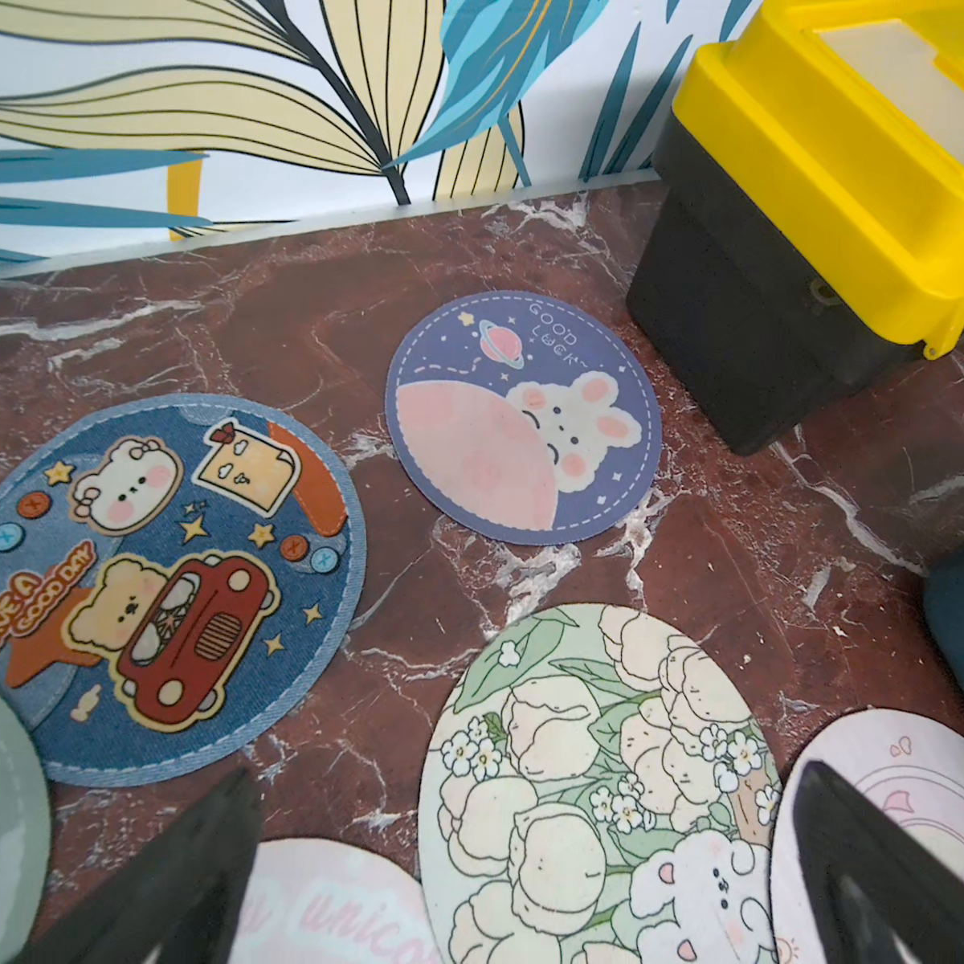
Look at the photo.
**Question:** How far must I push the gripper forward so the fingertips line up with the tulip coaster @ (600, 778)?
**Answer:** around 10.8 cm

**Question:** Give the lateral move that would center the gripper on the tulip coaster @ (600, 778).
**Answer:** right by 3.6 cm

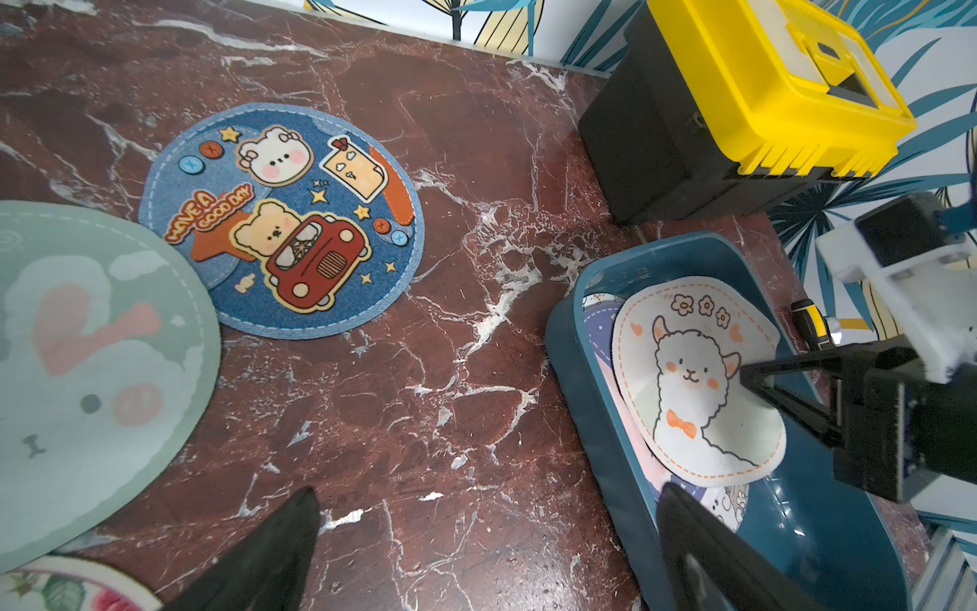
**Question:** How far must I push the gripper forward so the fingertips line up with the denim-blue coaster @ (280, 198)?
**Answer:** around 19.5 cm

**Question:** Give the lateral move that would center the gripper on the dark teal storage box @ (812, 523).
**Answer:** right by 33.1 cm

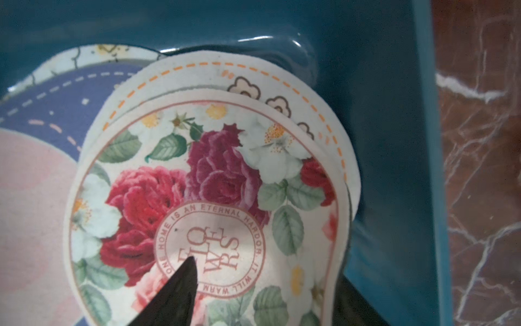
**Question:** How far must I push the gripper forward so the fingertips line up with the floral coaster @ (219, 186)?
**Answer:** around 3.3 cm

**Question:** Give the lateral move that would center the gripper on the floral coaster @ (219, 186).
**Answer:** left by 2.3 cm

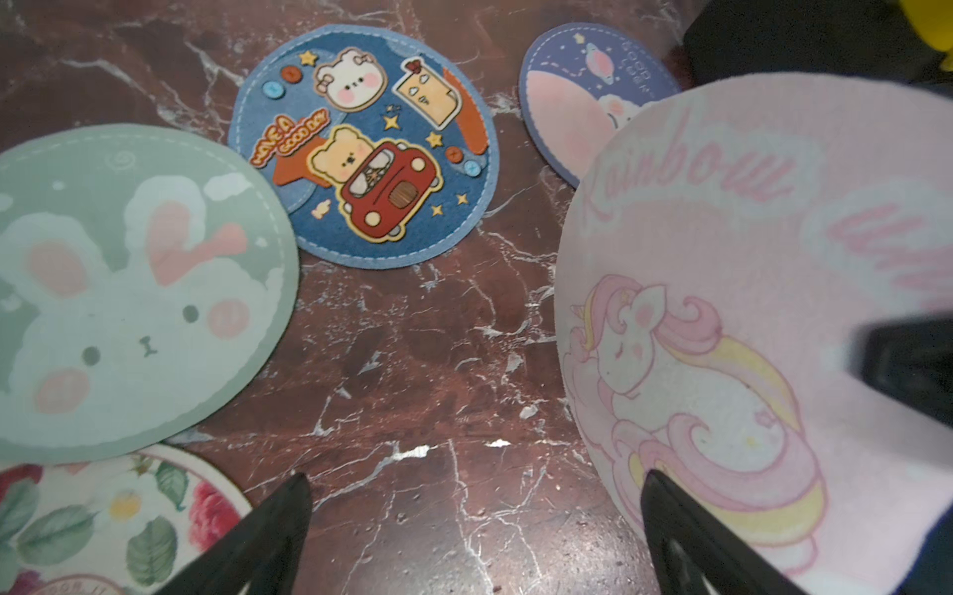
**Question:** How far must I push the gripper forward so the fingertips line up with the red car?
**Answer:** around 18.2 cm

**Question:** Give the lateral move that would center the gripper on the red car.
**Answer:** left by 5.6 cm

